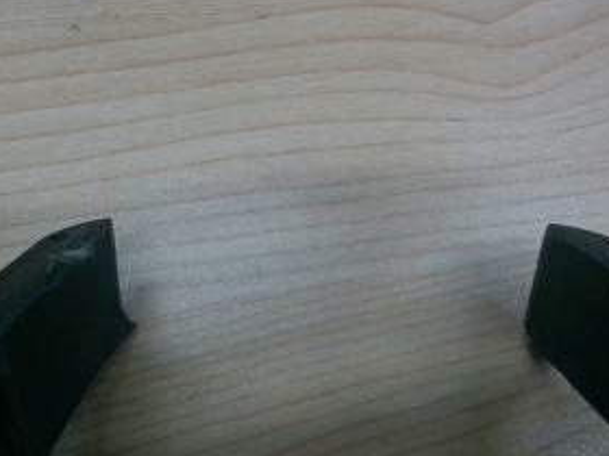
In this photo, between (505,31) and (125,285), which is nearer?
(125,285)

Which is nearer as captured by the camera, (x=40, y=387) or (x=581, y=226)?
(x=40, y=387)

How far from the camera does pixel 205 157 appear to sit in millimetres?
118

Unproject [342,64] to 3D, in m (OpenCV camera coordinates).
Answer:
(0.010, -0.046, 0.133)

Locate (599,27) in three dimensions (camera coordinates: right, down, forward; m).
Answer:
(0.087, -0.060, 0.144)

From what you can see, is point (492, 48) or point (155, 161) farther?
point (492, 48)

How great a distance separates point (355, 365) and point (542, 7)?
0.408 ft

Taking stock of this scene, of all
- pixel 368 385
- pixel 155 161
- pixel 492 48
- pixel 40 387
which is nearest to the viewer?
pixel 40 387

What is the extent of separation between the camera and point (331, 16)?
14.1cm

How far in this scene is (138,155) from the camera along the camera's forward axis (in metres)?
0.12

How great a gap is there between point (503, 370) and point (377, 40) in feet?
0.31

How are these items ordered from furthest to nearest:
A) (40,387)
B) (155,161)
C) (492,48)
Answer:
(492,48) → (155,161) → (40,387)

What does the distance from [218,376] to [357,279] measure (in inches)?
1.43

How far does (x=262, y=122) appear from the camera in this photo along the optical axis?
0.12 metres

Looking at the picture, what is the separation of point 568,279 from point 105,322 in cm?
7.9

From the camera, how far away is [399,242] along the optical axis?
110 millimetres

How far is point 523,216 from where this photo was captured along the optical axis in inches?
4.50

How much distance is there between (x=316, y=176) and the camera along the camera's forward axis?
11.7cm

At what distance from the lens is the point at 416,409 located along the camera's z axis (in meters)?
0.09

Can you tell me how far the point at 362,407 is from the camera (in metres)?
0.09

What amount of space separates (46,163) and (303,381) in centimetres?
8.2

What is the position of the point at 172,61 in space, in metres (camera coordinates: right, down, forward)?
(-0.037, -0.047, 0.131)
